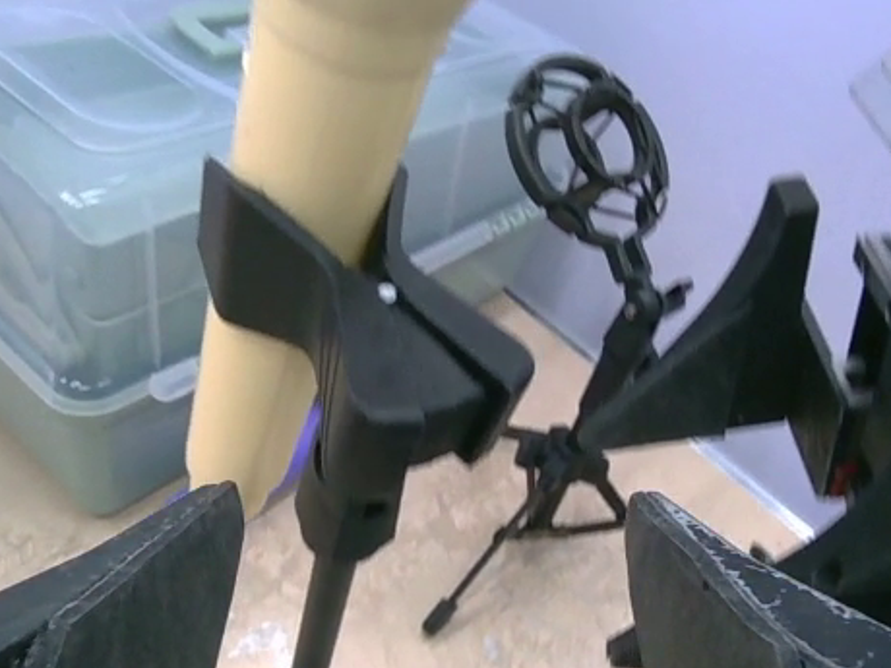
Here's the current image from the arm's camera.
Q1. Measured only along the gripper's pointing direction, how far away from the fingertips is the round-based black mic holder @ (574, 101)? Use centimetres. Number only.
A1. 27.4

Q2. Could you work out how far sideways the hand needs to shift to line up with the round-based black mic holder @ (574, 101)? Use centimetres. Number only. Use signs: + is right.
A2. 5.4

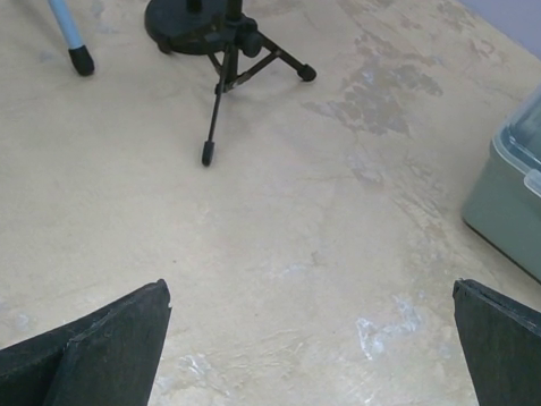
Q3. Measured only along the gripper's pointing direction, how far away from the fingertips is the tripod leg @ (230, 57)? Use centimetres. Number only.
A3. 32.0

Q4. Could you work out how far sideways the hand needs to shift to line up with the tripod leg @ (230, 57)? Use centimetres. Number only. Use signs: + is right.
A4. -7.3

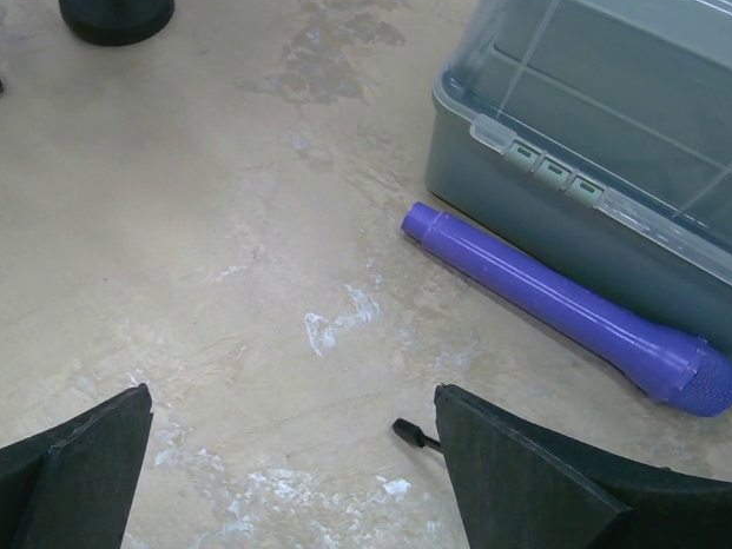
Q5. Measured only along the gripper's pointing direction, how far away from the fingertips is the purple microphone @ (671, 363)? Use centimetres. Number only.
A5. 10.6

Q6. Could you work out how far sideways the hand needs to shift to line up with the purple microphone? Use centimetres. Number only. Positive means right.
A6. 23.2

